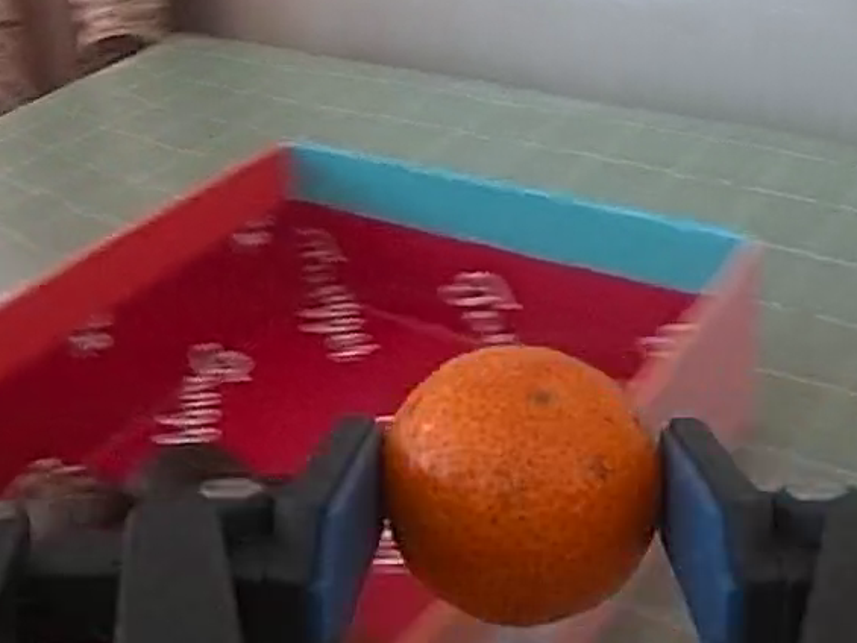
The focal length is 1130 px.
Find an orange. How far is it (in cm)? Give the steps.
Location: (519, 469)
Edge pixels: (393, 526), (651, 440)
Apparent size = √((651 - 393)² + (526 - 440)²) = 272 px
Physical size ≈ 3.0 cm
Depth = focal length × physical size / apparent size = 1130 × 3.0 / 272 = 12.5 cm
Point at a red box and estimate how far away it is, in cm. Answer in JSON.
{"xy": [308, 284], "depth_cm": 38.6}
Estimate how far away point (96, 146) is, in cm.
54.5
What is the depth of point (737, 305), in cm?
28.3
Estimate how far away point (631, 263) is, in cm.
31.4
